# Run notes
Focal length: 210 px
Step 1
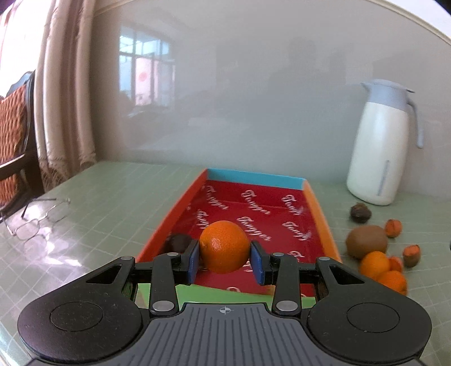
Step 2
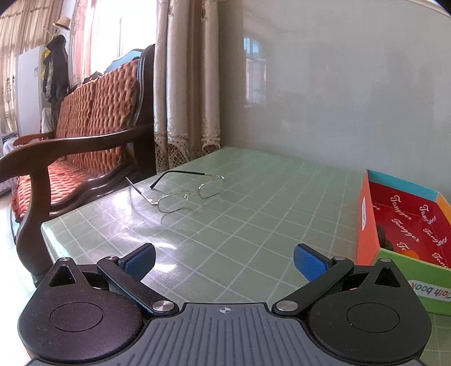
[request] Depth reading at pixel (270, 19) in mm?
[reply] 449
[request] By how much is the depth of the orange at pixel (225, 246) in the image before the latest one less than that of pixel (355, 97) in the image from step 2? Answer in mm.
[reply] 294
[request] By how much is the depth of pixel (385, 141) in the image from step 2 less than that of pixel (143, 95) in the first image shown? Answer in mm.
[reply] 103
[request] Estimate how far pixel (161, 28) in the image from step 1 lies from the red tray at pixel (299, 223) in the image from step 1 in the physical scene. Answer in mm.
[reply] 586
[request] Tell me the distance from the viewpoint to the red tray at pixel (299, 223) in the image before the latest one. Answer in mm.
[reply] 313
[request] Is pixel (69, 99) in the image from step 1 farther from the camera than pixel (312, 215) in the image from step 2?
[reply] yes
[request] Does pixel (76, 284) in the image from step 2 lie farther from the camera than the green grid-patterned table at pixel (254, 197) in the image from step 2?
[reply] no
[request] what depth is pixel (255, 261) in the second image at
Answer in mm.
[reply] 209
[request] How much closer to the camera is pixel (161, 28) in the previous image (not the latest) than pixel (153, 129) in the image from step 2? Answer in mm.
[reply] 266
